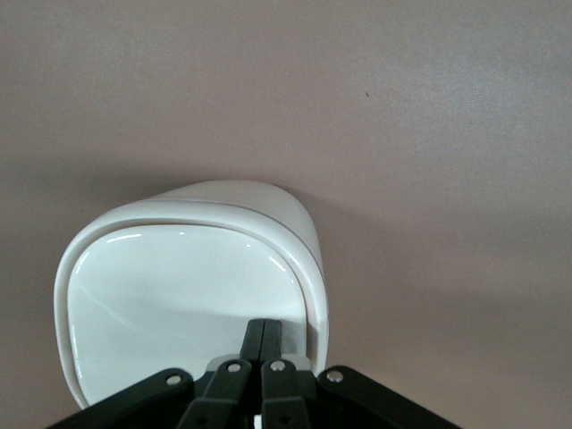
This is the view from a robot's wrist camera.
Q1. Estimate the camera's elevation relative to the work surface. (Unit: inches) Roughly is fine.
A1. 11

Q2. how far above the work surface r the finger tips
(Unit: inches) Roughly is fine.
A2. 5

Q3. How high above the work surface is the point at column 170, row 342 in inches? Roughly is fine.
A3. 5

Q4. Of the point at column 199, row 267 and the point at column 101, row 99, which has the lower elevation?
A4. point at column 101, row 99

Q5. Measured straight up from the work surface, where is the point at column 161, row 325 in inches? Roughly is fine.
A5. 5

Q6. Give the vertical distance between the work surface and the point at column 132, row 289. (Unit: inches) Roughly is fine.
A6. 5

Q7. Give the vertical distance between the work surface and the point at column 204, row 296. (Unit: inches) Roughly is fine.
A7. 5

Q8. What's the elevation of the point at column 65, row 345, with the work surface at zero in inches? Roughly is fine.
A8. 5

